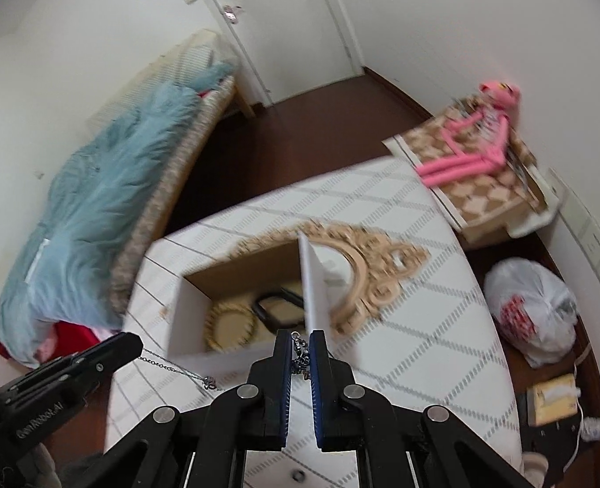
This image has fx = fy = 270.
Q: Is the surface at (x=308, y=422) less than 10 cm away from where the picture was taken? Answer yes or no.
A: No
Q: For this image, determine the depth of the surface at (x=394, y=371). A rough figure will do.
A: 23 cm
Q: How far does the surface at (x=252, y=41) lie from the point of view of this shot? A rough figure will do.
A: 175 cm
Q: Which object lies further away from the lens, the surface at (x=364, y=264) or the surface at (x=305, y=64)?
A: The surface at (x=305, y=64)
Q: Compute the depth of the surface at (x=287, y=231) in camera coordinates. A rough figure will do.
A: 41 cm
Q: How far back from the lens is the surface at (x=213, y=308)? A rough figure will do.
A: 36 cm
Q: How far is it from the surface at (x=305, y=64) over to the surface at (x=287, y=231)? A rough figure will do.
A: 216 cm
